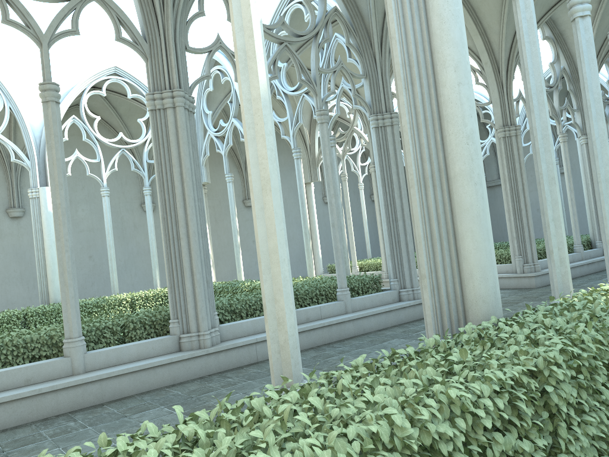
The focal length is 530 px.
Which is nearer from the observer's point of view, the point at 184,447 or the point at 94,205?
the point at 184,447

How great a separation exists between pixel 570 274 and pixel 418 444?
3.68 m

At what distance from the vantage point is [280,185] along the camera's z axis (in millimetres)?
3141

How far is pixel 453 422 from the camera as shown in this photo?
2.29m

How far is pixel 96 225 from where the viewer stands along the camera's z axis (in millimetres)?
19290

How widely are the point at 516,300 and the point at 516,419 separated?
30.9 feet

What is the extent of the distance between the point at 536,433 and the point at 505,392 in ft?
1.14

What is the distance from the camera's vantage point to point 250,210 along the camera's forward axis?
2344cm

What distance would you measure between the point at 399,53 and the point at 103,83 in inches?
614

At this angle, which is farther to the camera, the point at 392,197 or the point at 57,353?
the point at 392,197

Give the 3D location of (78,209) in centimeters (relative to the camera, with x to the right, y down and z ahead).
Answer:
(-813, -69, 1896)

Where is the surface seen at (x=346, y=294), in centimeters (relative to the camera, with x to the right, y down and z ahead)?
(75, 118, 940)

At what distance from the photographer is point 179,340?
7.43m

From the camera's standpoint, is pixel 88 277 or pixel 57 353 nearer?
pixel 57 353

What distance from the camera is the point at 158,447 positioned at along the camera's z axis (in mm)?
1859

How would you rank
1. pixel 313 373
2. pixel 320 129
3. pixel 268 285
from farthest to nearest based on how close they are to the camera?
pixel 320 129
pixel 268 285
pixel 313 373

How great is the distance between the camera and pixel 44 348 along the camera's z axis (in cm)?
676

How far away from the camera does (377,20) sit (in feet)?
34.0

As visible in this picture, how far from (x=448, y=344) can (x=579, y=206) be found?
24.4 m

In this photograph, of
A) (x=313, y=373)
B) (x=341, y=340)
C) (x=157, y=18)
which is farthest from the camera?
(x=341, y=340)

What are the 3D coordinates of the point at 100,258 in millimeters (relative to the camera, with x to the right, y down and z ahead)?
(-7437, 1097, 19257)

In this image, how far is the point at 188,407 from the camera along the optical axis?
5787 mm

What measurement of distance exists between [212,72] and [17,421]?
1204 centimetres
